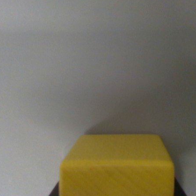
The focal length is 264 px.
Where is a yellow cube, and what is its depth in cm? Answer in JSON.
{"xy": [117, 165], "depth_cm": 9.7}
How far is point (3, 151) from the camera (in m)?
0.145
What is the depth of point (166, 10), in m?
0.132
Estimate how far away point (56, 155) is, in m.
0.144
